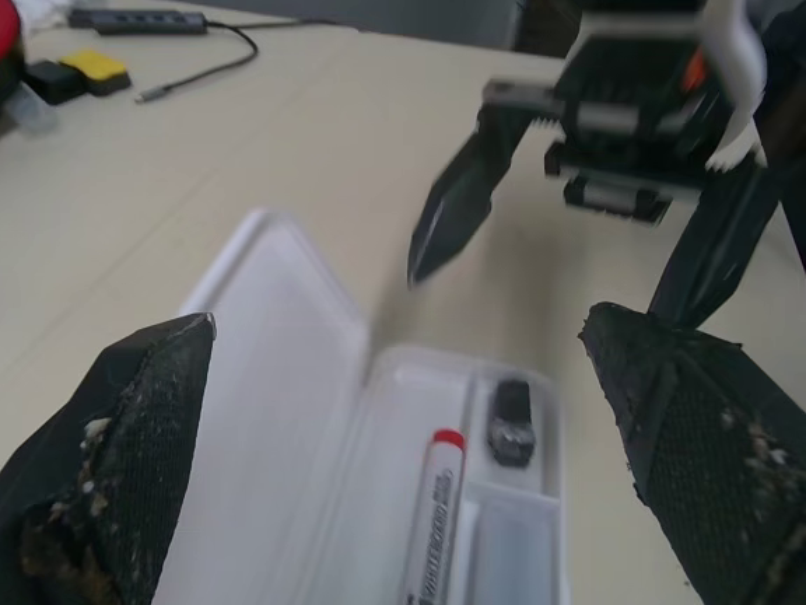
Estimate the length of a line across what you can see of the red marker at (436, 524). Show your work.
Real size ~ 1.6 cm
Edge pixels: (414, 521), (455, 527)
Apparent size = sqrt((455 - 414)**2 + (527 - 521)**2) = 41 px
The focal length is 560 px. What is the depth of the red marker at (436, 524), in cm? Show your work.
Distance from the camera = focal length * real size / apparent size = 560 * 1.6 / 41 = 21.9 cm
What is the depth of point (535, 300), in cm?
31.0
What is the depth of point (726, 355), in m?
0.074
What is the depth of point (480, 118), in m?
0.195
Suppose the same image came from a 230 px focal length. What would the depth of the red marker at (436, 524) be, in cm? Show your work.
Distance from the camera = focal length * real size / apparent size = 230 * 1.6 / 41 = 9.0 cm
